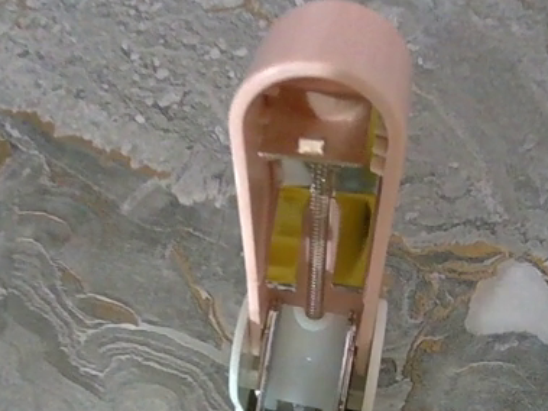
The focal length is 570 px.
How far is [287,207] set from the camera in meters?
0.090

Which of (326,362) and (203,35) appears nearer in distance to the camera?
(326,362)

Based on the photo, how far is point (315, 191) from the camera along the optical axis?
8.3cm

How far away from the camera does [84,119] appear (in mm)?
149

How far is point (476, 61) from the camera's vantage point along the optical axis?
138 mm

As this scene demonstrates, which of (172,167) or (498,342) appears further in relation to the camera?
(172,167)

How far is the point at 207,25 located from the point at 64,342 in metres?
0.089

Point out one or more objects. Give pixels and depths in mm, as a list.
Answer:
- stapler (315, 235): 93 mm

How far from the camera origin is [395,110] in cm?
6.6

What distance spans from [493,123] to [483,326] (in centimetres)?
4.7

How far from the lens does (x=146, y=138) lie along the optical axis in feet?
0.475

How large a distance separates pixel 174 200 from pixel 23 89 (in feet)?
0.181

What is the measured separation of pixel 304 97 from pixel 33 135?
0.104 m

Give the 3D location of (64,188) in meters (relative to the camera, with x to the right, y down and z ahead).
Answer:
(-0.054, -0.004, 0.144)

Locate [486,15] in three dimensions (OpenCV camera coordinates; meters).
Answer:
(0.051, -0.046, 0.141)

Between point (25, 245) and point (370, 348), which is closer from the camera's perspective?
point (370, 348)

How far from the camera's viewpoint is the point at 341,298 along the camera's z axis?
103 mm

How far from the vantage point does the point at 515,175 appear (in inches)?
5.10
